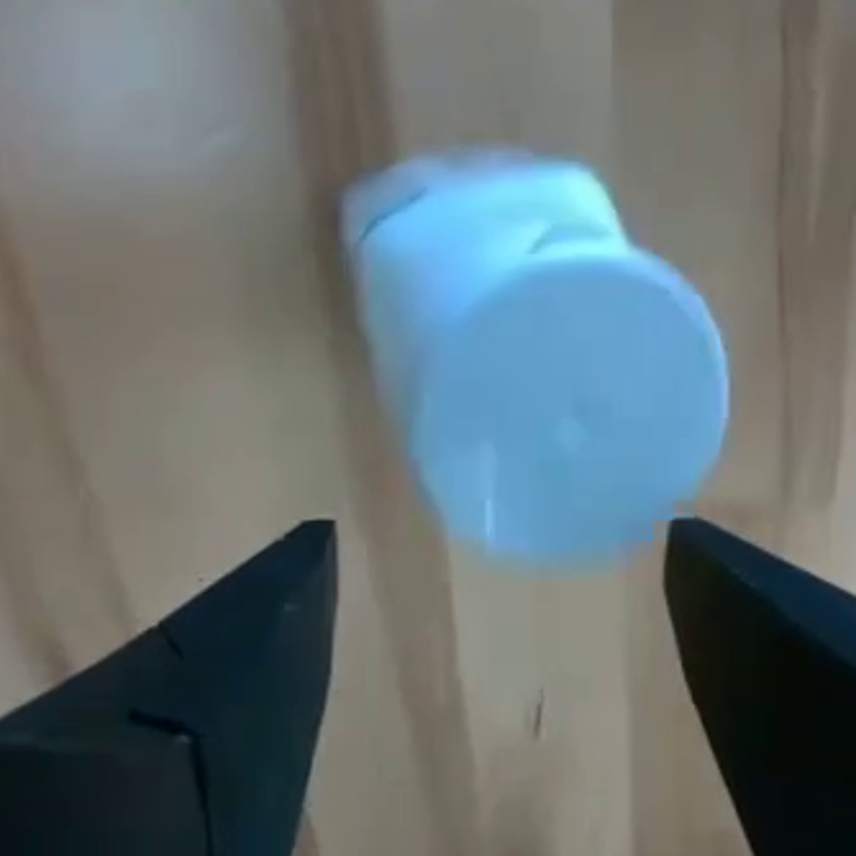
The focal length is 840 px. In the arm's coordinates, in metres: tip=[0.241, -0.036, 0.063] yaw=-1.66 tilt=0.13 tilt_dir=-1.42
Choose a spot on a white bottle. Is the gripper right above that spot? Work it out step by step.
White bottle: at (539, 388)
Going straight down, the gripper lands at: (459, 413)
Gap right in the image ≈ -0.005 m (measured parallel to the ground, though from here the point appears right of the landing spot)
Gap up in the image ≈ 0.031 m
Image right, in the arm's axes = (cos(yaw), sin(yaw)) = (cos(-1.66), sin(-1.66)) = (-0.089, -0.996)
Image up, in the arm's axes = (-sin(yaw), cos(yaw)) = (0.996, -0.089)
Move = gap right × image right + gap up × image up = -0.005 × (-0.089, -0.996) + 0.031 × (0.996, -0.089) = (0.031, 0.002) m
Target = tip + move = (0.241, -0.036) + (0.031, 0.002) = (0.272, -0.034) m
Length of the move = √(0.031² + 0.002²) = 0.031 m
Lined up (within 0.02 m)? 0.031 ≥ 0.02, so no
